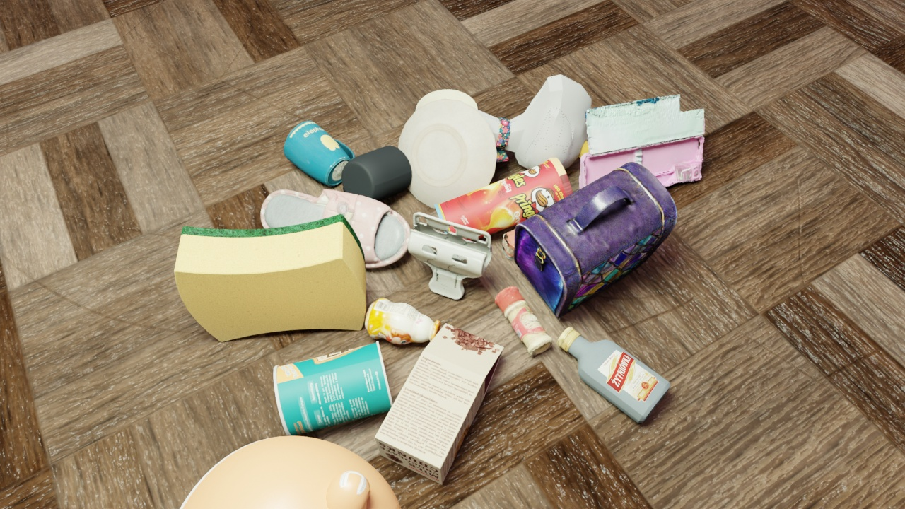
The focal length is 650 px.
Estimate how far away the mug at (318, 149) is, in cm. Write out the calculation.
Opposite edges: (285, 140), (341, 182)
Actual size across the line of sight ≈ 12.7 cm
Size in pixels = √((341 - 285)² + (182 - 140)²) = 70 px
Distance from the camera = focal length × actual size / size in pixels = 650 × 12.7 / 70 = 117.9 cm
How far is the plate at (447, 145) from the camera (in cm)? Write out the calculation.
Opposite edges: (440, 98), (440, 203)
Actual size across the line of sight ≈ 17.8 cm
Size in pixels = 203 - 98 = 105 px
Distance from the camera = focal length × actual size / size in pixels = 650 × 17.8 / 105 = 110.2 cm
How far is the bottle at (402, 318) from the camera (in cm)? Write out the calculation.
Opposite edges: (366, 313), (437, 332)
Actual size across the line of sight ≈ 11.0 cm
Size in pixels = √((437 - 366)² + (332 - 313)²) = 73 px
Distance from the camera = focal length × actual size / size in pixels = 650 × 11.0 / 73 = 97.9 cm
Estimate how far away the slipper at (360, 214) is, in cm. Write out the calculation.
Opposite edges: (267, 196), (407, 251)
Actual size across the line of sight ≈ 24.6 cm
Size in pixels = √((407 - 267)² + (251 - 196)²) = 150 px
Distance from the camera = focal length × actual size / size in pixels = 650 × 24.6 / 150 = 106.6 cm
